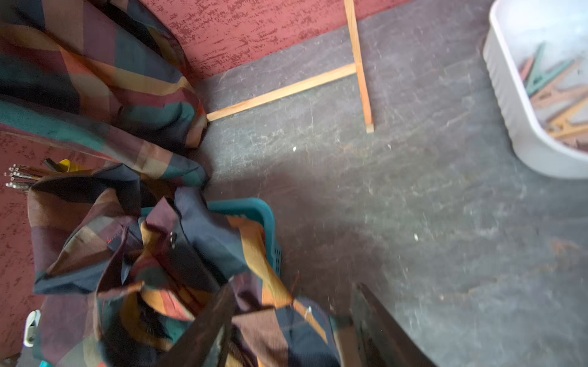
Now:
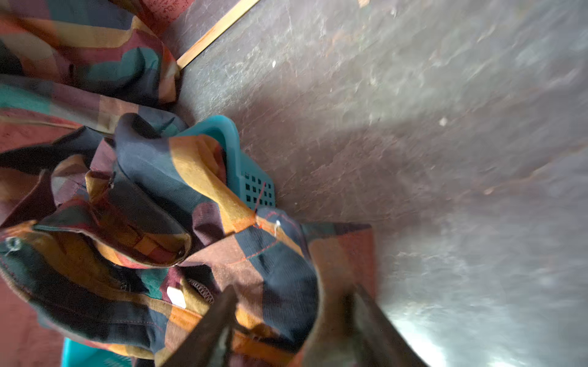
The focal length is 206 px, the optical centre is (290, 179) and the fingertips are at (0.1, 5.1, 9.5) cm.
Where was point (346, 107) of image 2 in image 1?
[348, 203]
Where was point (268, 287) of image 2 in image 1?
[292, 354]
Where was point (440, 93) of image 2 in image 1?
[415, 216]
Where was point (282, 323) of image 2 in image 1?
out of view
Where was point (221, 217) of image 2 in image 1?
[262, 291]
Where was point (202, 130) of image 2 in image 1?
[243, 207]
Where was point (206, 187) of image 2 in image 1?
[263, 272]
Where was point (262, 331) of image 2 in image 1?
out of view
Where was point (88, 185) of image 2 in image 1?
[144, 236]
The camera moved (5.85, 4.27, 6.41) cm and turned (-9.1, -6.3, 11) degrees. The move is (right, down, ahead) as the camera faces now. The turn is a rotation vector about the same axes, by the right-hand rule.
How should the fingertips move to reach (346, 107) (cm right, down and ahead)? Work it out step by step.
Same point in image 1: (348, 203)
Lens distortion: small, but non-square pixels can throw off triangulation
Estimated depth ≈ 24.1 cm
Right of the camera ≈ 6.6 cm
Down from the camera ≈ -7.9 cm
From the fingertips = (right, down, depth) - fingertips = (6.6, -7.9, 24.1) - (0.1, 5.1, 9.5) = (6.5, -13.0, 14.6) cm
Between the fingers? no
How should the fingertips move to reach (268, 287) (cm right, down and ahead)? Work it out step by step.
Same point in image 1: (292, 354)
Lens distortion: small
With the camera's turn undone = (292, 354) rotated by (9.1, 6.3, -11) degrees = (341, 301)
Shift in x = 341 - 268 = 73 px
Pixels from centre = 341 - 290 = 51 px
Depth = (focal length · move right - pixels from centre · move ahead) / shift = (206 · 5.85 - 51 · 6.41) / 73 = (1205.1 - 326.91) / 73 = 878.19 / 73 = 12.0 cm
Right of the camera ≈ -1.3 cm
Down from the camera ≈ 5.9 cm
From the fingertips = (right, down, depth) - fingertips = (-1.3, 5.9, 12.0) - (0.1, 5.1, 9.5) = (-1.4, 0.8, 2.5) cm
Between the fingers? no
